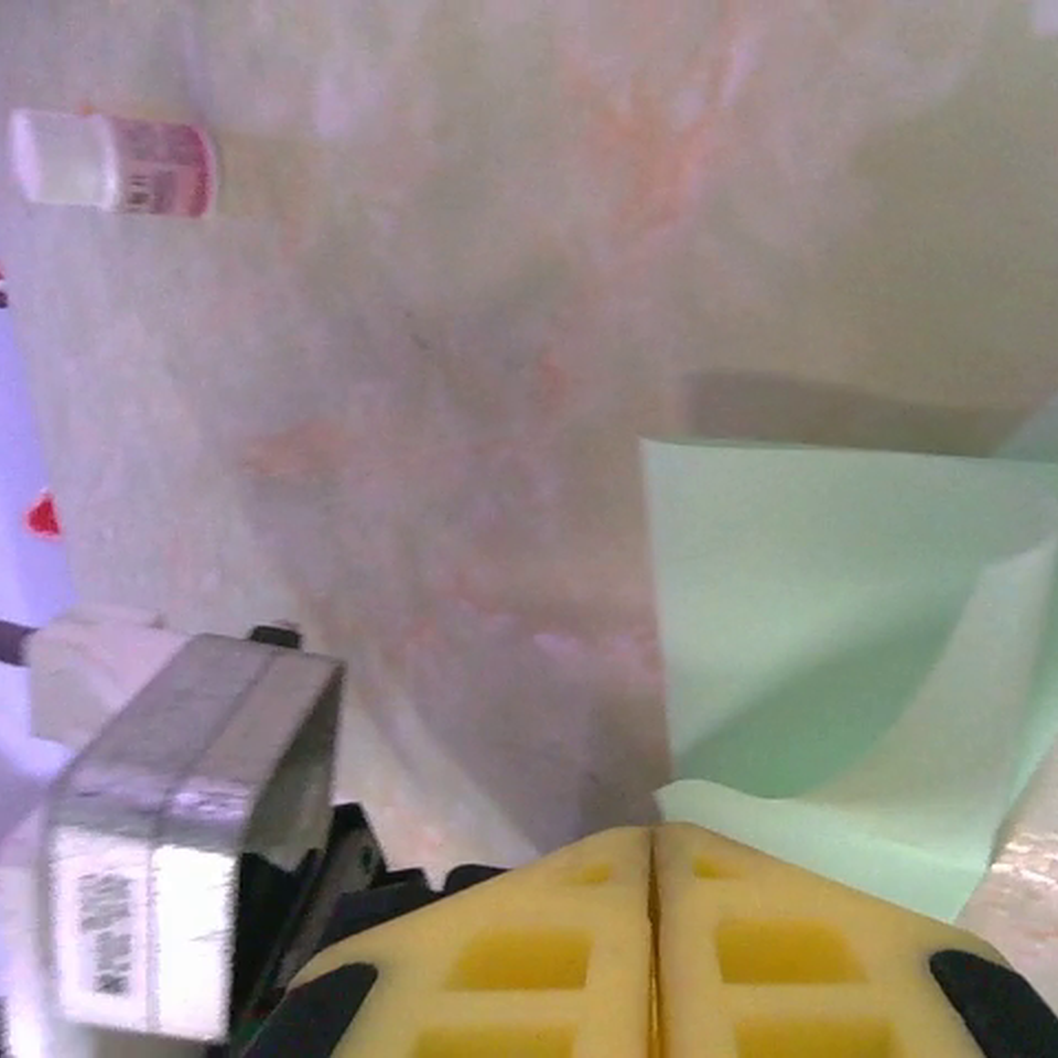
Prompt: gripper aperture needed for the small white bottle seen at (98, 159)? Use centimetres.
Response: 2.7 cm.

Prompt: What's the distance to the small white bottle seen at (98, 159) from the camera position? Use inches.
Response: 9.9 in.

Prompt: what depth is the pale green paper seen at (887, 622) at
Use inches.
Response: 4.9 in.

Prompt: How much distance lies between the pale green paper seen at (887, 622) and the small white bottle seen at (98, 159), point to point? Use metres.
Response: 0.264 m.

